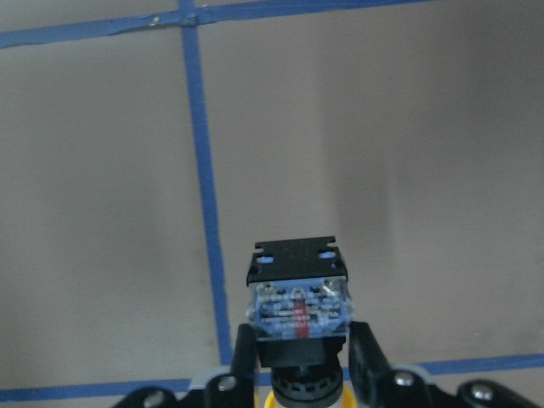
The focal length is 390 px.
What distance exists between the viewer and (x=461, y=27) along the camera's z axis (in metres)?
0.23

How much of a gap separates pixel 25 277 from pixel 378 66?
10.56 inches

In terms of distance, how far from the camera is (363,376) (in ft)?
0.43

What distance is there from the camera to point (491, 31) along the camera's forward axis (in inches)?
9.21

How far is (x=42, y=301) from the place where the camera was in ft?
0.88

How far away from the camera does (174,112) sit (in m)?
0.25

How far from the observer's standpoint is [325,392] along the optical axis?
146 millimetres

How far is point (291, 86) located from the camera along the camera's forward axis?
0.24 meters

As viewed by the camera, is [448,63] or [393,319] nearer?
[448,63]

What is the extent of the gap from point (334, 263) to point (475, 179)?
14.9 centimetres

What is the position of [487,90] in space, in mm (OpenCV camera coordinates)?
(130, -70, 238)

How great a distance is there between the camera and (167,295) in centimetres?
26.3

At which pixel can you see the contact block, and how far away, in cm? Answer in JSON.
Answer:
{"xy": [298, 297], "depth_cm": 13.7}

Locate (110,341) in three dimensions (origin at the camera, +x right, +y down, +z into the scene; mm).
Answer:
(-111, 93, 269)

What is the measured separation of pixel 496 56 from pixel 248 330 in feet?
0.71

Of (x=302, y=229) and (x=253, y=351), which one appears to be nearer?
(x=253, y=351)
